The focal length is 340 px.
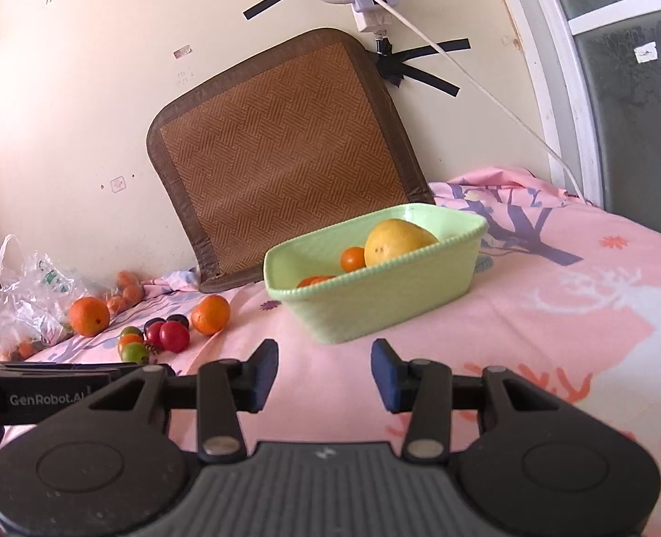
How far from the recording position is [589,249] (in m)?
0.244

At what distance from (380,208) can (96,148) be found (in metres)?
0.526

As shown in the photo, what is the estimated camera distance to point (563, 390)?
136mm

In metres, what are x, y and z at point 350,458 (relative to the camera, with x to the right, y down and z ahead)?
(0.004, 0.032, 0.052)

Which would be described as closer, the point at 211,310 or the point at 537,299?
the point at 537,299

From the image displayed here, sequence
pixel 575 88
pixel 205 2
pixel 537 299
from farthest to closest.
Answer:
1. pixel 205 2
2. pixel 575 88
3. pixel 537 299

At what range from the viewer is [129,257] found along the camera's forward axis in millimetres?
578

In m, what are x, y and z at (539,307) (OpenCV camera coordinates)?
(0.143, 0.027, 0.204)

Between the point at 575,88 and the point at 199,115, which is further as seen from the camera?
the point at 199,115

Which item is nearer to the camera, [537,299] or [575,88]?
[537,299]

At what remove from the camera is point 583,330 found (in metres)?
0.165

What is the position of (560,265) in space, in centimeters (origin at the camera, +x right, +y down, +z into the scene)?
(19.1, -0.2, 24.0)

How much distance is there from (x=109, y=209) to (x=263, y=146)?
0.326m

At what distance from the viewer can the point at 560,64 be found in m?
0.387

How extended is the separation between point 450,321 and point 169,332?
24.8 cm

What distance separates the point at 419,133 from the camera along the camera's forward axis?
19.62 inches

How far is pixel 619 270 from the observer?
19.9cm

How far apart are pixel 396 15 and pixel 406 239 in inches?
12.08

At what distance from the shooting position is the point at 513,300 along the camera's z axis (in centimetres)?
22.2

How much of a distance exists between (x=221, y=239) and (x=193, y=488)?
536 mm

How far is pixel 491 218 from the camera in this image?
38.2 centimetres

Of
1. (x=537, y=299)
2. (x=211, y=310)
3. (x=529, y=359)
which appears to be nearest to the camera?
(x=529, y=359)

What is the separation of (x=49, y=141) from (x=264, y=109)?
47.5 cm
